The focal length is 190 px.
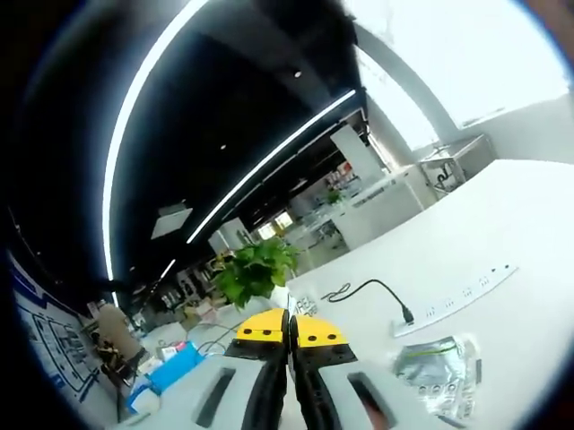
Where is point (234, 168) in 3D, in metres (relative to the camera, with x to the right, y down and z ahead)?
(-1.295, -1.044, 3.564)

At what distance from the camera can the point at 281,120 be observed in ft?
9.718

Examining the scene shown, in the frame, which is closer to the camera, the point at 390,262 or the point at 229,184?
the point at 390,262

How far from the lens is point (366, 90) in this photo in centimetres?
314.7

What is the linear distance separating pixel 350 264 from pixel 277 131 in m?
3.143

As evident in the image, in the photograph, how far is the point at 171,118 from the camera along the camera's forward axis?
1.580 m

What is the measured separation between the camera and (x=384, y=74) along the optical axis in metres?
1.862

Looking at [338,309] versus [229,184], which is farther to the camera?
[229,184]

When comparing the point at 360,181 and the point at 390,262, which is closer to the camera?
the point at 390,262

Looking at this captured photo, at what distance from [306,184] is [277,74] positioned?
3.659 meters

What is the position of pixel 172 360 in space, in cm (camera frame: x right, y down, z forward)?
(-38.4, 42.5, 35.9)

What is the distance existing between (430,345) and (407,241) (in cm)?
46.2

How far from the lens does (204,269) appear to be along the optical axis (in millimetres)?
5044

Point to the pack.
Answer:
(439,363)

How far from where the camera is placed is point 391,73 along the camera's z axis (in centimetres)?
160.0

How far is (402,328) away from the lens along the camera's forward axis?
28.3 cm

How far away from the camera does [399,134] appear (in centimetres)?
319.9

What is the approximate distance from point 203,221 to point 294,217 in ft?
8.441
